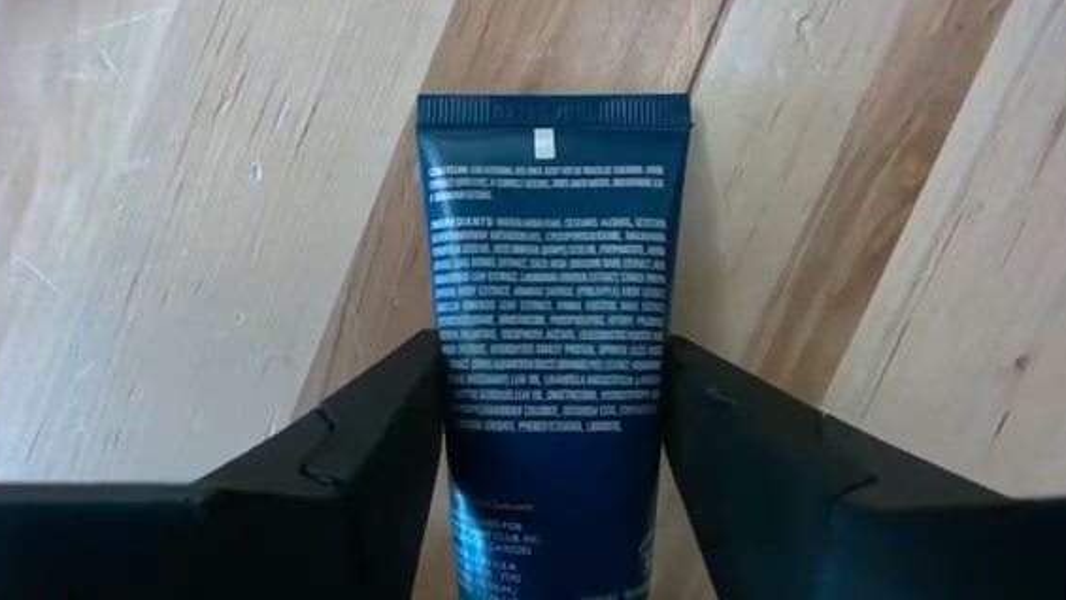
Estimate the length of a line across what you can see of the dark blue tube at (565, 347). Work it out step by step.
Actual size ≈ 3.4 cm
Edges: (440, 347), (666, 347)
Size in the image = 666 − 440 = 226 px
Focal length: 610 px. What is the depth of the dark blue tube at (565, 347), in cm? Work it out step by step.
Depth = focal length × actual size ÷ size in the image = 610 × 3.4 ÷ 226 = 9.2 cm
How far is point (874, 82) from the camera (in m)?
0.103
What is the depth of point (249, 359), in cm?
10.7
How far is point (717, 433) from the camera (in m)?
0.081
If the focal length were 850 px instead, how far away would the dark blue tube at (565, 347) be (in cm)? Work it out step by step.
Depth = focal length × actual size ÷ size in the image = 850 × 3.4 ÷ 226 = 12.8 cm
